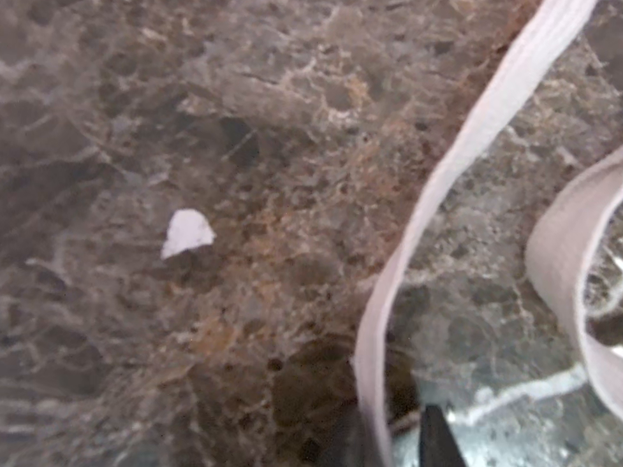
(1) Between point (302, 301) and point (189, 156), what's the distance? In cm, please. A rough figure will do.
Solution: approx 4 cm
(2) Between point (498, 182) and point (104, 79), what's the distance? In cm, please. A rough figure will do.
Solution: approx 9 cm
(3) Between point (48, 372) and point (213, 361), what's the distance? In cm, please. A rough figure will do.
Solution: approx 3 cm
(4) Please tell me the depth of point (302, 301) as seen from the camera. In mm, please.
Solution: About 99 mm.
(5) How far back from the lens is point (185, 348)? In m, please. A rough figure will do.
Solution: Estimated at 0.10 m.
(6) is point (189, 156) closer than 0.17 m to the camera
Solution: yes
